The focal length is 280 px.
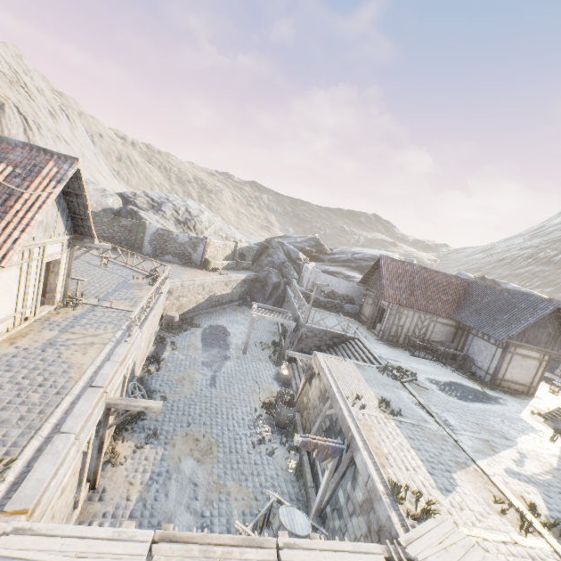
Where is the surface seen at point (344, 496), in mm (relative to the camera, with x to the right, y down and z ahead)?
(1914, 6504, 8556)

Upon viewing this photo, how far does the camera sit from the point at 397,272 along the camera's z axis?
22.0 meters

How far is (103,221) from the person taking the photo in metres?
26.2

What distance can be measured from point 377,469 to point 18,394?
946 centimetres

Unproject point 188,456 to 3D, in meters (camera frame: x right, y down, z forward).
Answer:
(-3.43, 6.54, 10.56)

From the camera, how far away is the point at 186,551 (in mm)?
4535

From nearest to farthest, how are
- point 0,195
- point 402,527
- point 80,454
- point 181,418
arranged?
point 402,527 < point 80,454 < point 0,195 < point 181,418

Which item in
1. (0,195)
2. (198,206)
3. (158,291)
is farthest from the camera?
(198,206)

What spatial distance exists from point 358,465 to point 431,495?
74.6 inches

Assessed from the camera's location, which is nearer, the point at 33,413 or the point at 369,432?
the point at 33,413

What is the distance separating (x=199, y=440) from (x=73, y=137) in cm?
8918

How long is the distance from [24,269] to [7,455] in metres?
6.17

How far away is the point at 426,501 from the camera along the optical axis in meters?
7.21

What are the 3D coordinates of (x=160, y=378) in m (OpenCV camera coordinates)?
(-6.23, 5.07, 14.78)

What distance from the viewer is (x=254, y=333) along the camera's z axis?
80.6 ft

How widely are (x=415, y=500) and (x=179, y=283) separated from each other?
18.8 m

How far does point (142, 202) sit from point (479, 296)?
117ft

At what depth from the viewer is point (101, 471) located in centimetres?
912

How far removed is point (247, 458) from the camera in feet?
36.8

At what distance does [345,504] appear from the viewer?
8368 millimetres

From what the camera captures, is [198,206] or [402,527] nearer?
[402,527]

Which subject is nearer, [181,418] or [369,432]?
[369,432]

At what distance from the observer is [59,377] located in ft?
26.2
